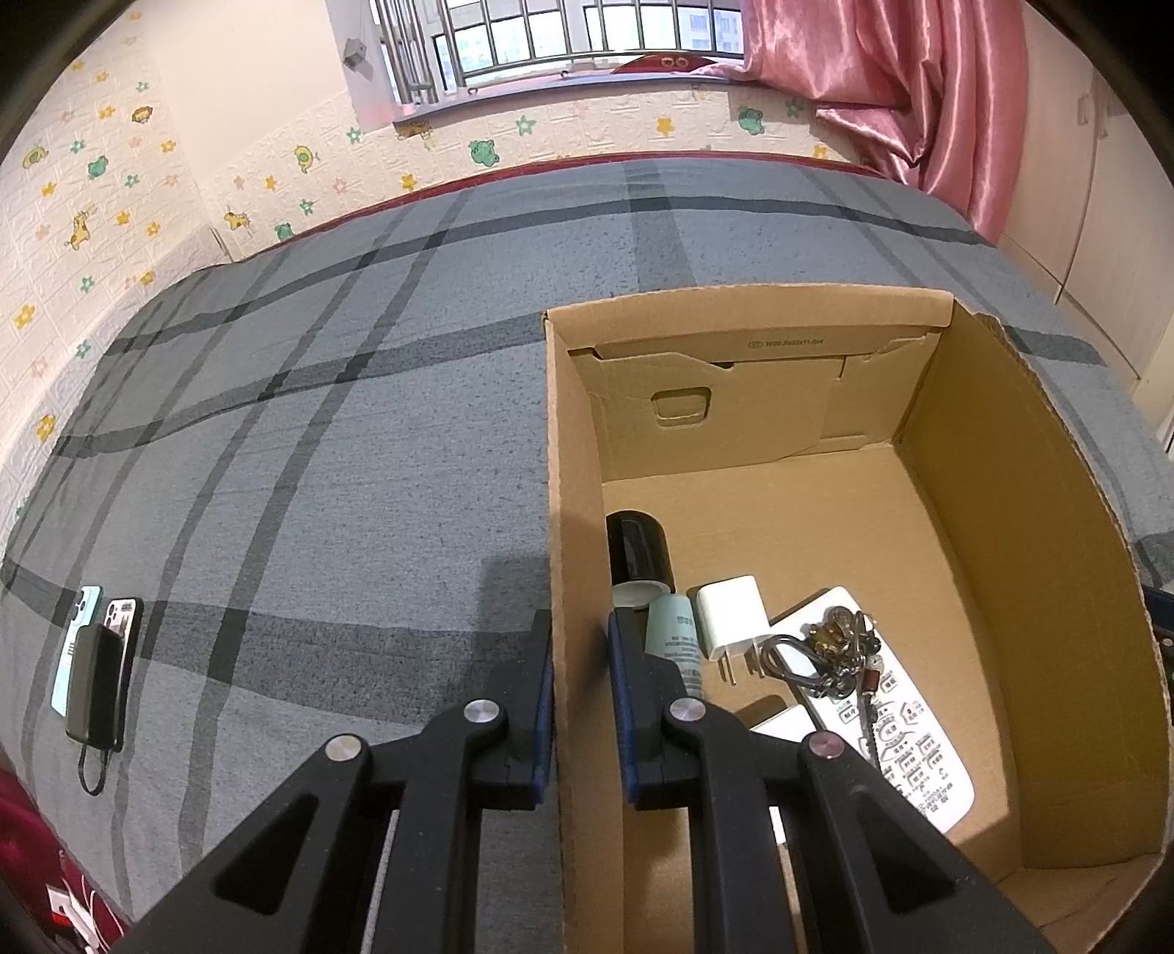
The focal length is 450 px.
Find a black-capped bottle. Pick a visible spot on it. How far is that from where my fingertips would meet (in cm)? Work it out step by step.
Where the fingertips would meet: at (578, 624), depth: about 13.1 cm
Black-capped bottle: at (639, 551), depth: about 20.0 cm
Forward = object depth - fingertip depth = 20.0 - 13.1 = 6.9 cm
Right of the fingertips: about 2.7 cm
Down from the fingertips: about -1.5 cm
Distance = sqrt(forward^2 + right^2 + down^2) = sqrt(6.9^2 + 2.7^2 + (-1.5)^2) = 7.6 cm
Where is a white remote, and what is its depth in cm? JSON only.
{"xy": [903, 734], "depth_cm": 13.5}
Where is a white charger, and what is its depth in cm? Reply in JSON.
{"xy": [734, 613], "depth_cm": 18.2}
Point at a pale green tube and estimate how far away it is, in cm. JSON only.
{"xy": [676, 639], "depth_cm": 18.2}
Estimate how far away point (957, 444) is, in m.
0.183
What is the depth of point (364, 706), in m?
0.203
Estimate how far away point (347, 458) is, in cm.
31.7
